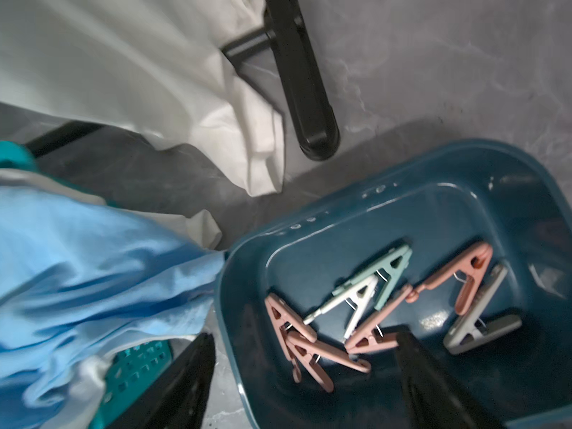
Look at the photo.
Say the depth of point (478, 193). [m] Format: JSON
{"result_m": 0.193}
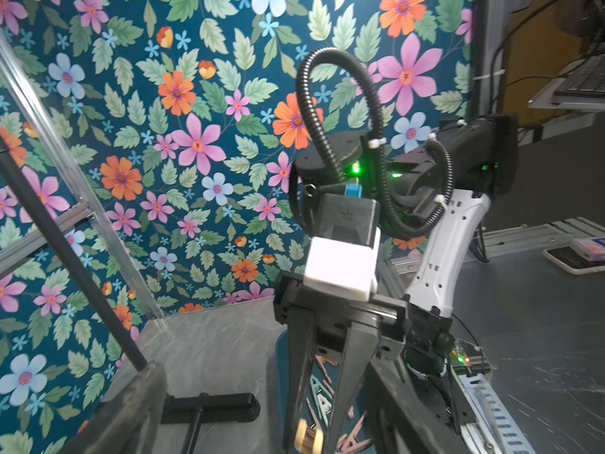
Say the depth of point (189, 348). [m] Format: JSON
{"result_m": 0.682}
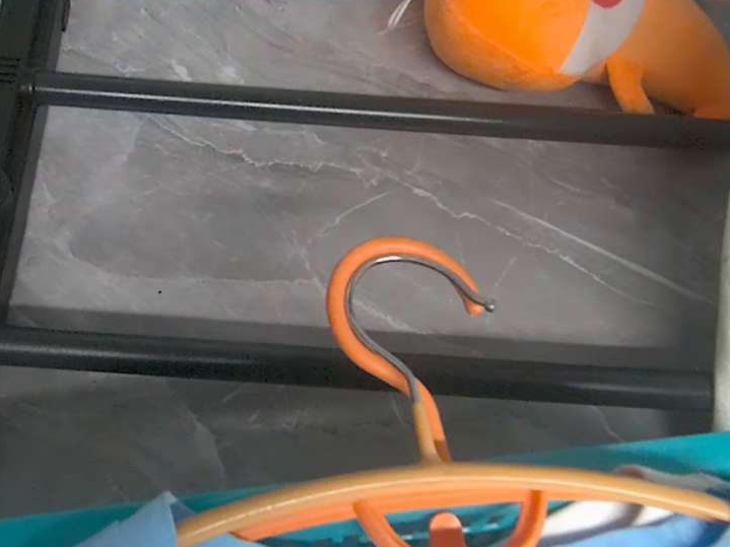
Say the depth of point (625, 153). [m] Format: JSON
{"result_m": 0.492}
